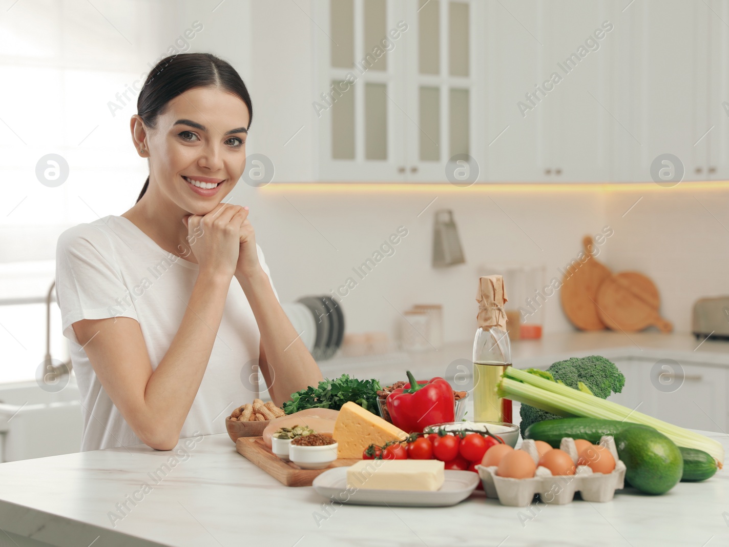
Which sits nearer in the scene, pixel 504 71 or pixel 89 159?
pixel 89 159

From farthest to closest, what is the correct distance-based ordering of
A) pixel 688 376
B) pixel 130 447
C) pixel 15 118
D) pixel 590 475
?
pixel 688 376
pixel 15 118
pixel 130 447
pixel 590 475

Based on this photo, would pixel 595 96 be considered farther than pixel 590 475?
Yes

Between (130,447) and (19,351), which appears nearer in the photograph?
(130,447)

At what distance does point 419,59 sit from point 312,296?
1.10 metres

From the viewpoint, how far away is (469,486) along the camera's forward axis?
107cm

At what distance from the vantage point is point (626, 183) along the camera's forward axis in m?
4.27

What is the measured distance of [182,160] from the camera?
1668mm

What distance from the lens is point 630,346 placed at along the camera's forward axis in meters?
3.76

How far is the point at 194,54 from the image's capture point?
1.69 meters

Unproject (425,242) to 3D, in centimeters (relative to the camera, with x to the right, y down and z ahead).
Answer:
(30, -15, 394)

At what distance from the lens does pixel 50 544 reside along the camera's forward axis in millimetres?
1077

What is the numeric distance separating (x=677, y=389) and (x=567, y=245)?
112 centimetres

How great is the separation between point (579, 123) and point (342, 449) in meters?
3.03

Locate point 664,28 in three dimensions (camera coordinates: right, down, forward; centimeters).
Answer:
(141, -115, 385)

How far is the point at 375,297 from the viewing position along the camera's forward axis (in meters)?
3.77

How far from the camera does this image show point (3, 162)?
9.24 ft

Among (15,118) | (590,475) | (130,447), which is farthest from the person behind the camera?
(15,118)

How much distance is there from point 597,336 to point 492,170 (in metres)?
1.12

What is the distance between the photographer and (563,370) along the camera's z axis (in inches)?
54.9

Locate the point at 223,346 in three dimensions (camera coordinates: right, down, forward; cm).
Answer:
(-31, 16, 177)

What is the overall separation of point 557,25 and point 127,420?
3070 millimetres

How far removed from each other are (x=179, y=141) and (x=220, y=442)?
619 millimetres
